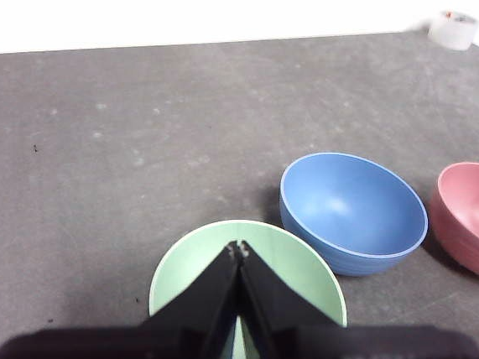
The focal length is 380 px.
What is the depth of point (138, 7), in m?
0.718
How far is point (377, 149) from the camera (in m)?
0.598
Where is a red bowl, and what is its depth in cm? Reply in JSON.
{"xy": [465, 200], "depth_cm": 50.9}
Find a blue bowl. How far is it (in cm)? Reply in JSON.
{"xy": [357, 213], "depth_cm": 45.7}
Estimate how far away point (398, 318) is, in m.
0.380
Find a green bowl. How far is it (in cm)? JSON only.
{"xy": [294, 260], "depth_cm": 34.4}
